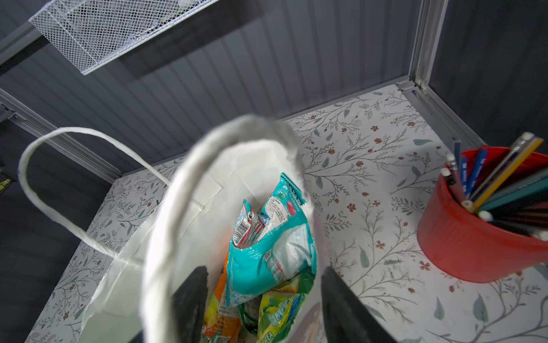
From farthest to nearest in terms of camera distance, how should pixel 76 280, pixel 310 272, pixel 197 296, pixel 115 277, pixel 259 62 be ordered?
pixel 76 280, pixel 259 62, pixel 310 272, pixel 115 277, pixel 197 296

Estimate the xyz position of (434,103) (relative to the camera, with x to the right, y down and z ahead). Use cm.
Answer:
(43.8, -15.2, 48.9)

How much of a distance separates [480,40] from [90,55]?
0.770m

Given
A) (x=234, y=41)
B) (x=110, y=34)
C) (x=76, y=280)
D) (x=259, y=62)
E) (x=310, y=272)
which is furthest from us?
(x=76, y=280)

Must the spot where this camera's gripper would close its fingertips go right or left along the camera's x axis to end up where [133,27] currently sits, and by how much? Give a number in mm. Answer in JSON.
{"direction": "left", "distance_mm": 256}

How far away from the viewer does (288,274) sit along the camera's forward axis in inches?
9.78

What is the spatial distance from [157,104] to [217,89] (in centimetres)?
21.3

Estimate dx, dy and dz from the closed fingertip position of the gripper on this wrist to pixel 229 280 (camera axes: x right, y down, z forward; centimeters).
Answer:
(-4.3, 8.8, 15.7)

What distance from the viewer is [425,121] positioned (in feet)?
1.436

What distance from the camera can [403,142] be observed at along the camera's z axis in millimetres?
429

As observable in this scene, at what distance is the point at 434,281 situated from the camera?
28.5 centimetres

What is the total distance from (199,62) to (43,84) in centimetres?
49.2

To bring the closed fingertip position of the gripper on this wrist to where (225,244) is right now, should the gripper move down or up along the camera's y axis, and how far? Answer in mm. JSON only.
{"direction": "down", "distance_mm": 57}

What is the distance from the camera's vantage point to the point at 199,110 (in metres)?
0.651

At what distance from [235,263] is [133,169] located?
0.847 meters

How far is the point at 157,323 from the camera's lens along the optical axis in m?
0.060

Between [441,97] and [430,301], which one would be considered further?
[441,97]

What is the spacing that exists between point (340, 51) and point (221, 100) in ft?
1.225

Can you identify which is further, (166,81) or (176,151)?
(176,151)

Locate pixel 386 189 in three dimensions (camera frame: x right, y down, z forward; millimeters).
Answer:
(246, 43, 385)

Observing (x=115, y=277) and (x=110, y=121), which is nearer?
(x=115, y=277)

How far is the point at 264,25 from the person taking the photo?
475 mm

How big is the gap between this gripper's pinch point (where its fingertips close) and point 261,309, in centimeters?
16.8

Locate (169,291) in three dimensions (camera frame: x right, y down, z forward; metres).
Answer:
(-0.033, 0.041, 0.067)

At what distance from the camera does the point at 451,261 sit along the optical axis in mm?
259

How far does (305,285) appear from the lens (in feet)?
0.783

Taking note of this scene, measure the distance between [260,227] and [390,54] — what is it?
1.887 feet
